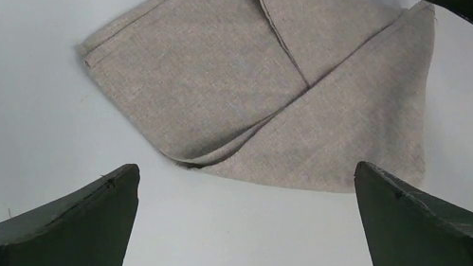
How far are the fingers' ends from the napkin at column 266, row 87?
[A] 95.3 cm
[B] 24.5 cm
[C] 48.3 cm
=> [B] 24.5 cm
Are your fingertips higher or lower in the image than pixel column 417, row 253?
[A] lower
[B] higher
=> [B] higher
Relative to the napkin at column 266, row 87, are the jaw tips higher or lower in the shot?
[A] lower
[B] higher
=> [A] lower
